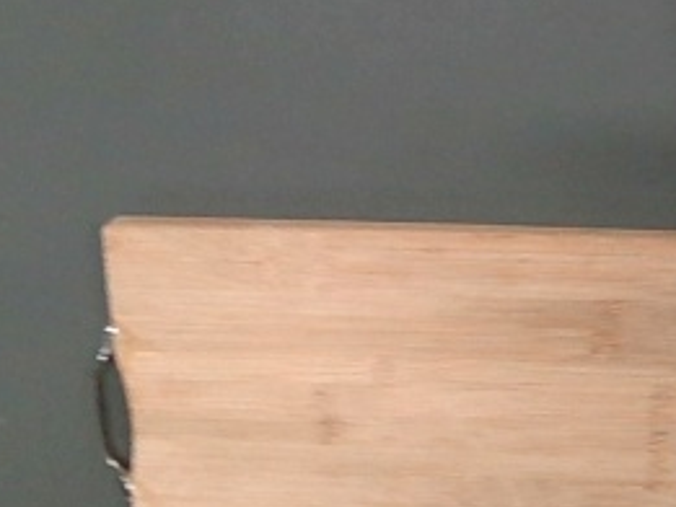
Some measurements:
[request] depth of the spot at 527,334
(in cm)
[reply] 54.2 cm
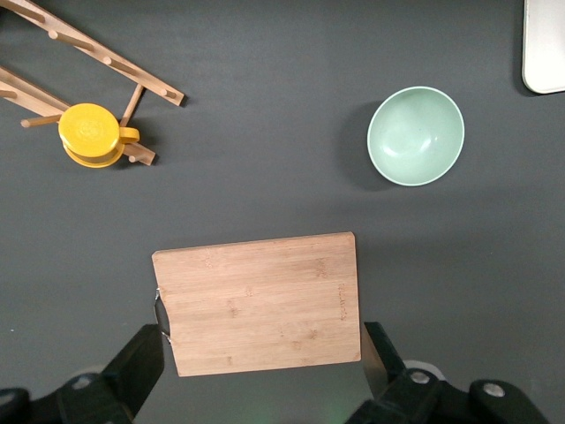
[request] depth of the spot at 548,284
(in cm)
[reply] 58.7 cm
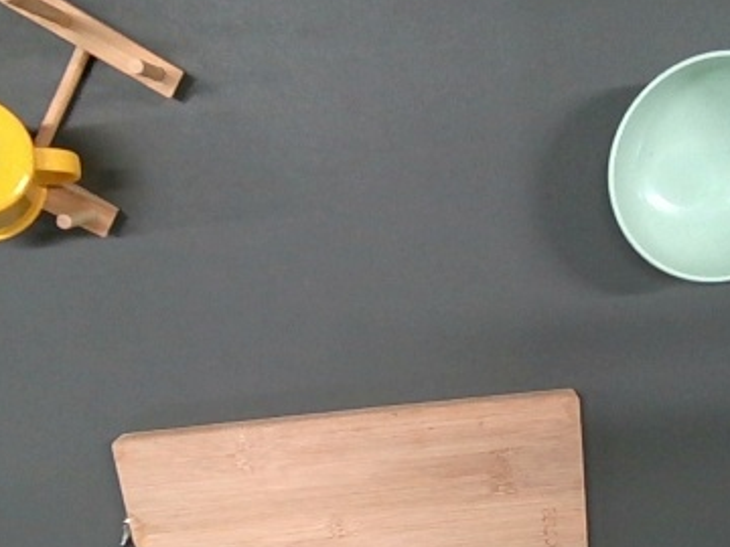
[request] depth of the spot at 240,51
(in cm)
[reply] 52.6 cm
